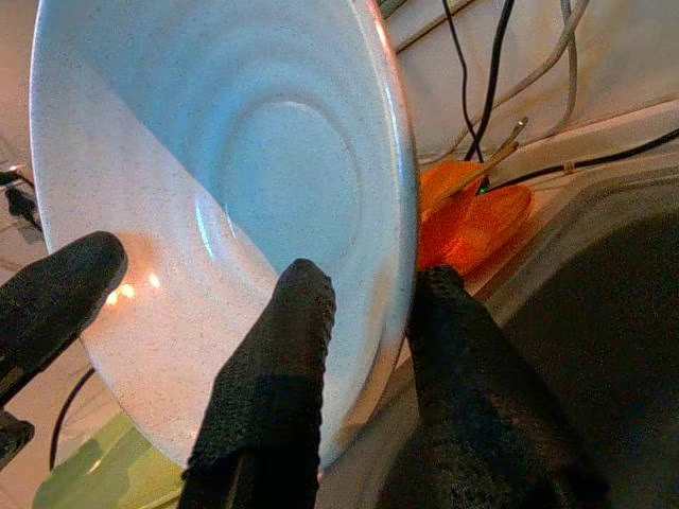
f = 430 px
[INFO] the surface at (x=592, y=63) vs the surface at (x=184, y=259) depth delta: 195 mm
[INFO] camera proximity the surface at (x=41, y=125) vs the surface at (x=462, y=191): the surface at (x=41, y=125)
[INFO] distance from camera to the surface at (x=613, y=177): 364 mm
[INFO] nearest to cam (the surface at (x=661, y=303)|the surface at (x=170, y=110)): the surface at (x=170, y=110)
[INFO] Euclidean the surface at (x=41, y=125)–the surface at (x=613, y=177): 405 mm
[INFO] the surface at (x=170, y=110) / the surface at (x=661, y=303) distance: 334 mm
